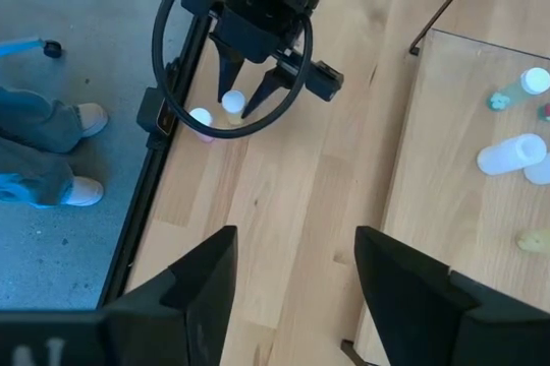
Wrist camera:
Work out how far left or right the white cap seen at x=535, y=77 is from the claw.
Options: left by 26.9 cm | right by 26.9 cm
right by 26.9 cm
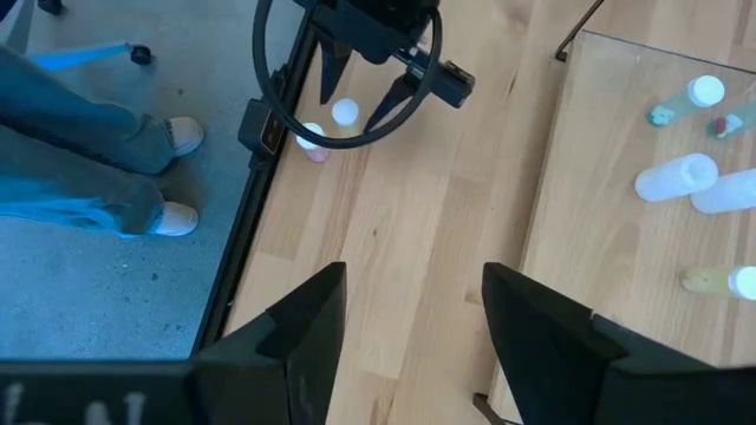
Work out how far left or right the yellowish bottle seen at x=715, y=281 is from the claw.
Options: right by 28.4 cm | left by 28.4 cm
right by 28.4 cm
